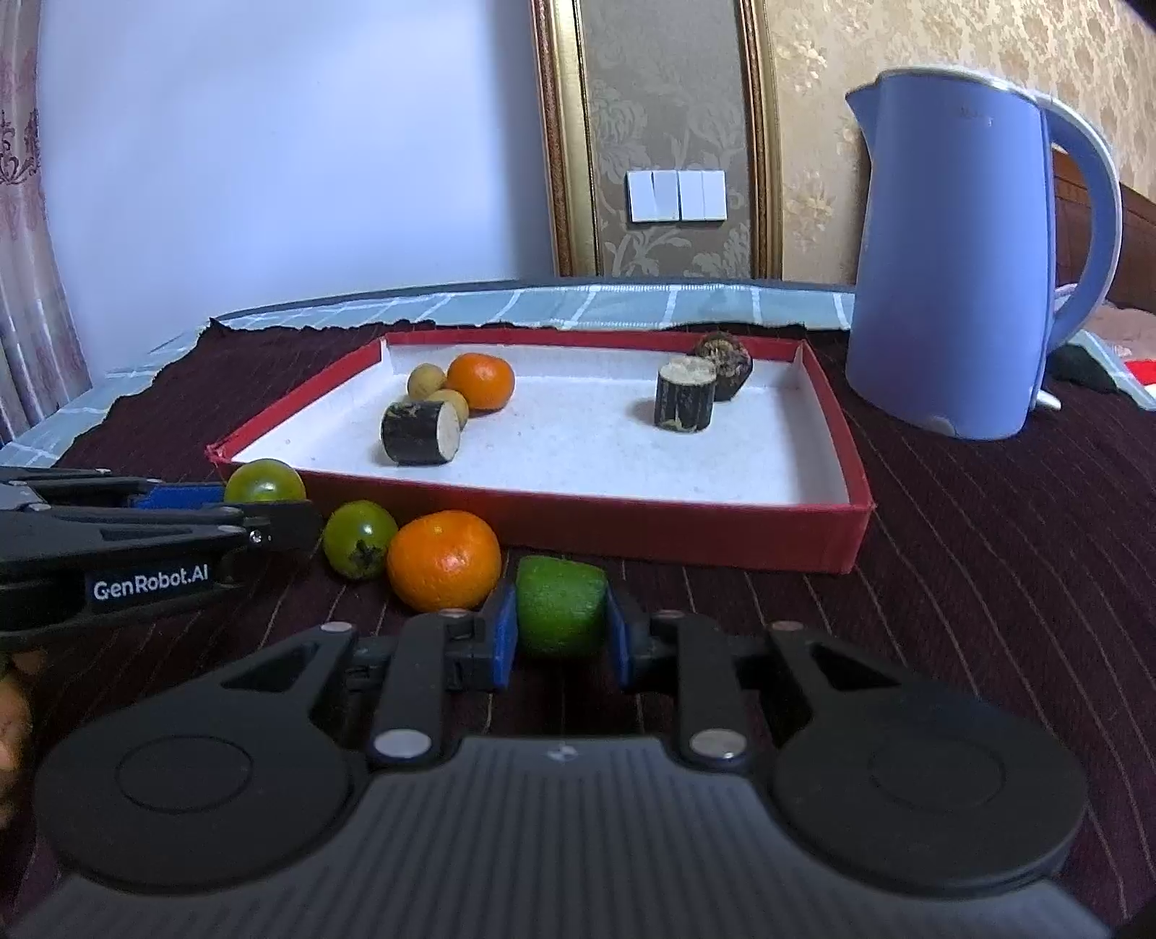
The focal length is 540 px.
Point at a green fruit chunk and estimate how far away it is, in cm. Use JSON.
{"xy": [560, 594], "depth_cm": 13.4}
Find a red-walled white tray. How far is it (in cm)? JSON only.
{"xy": [576, 471], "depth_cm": 27.4}
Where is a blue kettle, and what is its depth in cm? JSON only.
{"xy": [957, 324], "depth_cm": 25.1}
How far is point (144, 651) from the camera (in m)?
0.175
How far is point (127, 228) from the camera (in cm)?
86.7
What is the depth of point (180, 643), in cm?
18.0
